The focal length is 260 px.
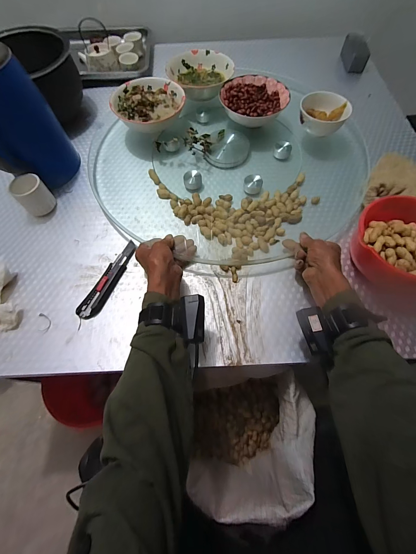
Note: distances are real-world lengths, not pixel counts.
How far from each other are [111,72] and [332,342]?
97.7 centimetres

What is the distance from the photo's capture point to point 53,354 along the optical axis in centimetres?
45.9

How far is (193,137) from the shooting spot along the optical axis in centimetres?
61.7

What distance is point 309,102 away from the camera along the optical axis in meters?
0.637

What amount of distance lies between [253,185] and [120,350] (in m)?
0.446

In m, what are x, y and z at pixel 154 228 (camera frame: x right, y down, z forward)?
(-0.118, -0.105, 0.565)

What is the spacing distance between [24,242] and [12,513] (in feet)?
2.821

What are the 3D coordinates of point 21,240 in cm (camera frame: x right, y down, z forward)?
(-40.7, -8.0, 56.4)

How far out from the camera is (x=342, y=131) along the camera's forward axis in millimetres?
689

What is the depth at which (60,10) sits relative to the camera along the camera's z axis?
1.017m

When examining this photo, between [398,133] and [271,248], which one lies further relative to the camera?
[398,133]

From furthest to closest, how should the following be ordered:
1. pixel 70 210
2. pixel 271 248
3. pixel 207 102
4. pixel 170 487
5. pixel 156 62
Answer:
pixel 156 62 > pixel 207 102 > pixel 70 210 > pixel 271 248 > pixel 170 487

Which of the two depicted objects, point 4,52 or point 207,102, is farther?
point 207,102

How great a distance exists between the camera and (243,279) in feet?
1.686

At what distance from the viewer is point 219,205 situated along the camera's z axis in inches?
22.35

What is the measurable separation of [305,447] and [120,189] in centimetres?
65.1

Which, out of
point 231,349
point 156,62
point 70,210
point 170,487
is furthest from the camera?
point 156,62

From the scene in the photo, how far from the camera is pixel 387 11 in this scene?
1056 mm

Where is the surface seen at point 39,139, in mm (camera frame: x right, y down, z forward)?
(-362, -295, 555)

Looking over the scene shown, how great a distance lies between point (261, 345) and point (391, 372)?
0.646 ft

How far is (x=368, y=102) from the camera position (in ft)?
2.432

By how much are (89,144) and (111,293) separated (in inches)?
17.39
